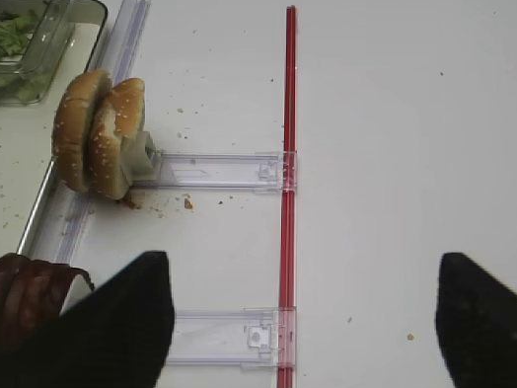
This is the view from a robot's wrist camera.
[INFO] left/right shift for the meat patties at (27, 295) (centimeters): left: 15.3
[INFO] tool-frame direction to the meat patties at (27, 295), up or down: down
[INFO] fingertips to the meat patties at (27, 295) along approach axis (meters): 0.123
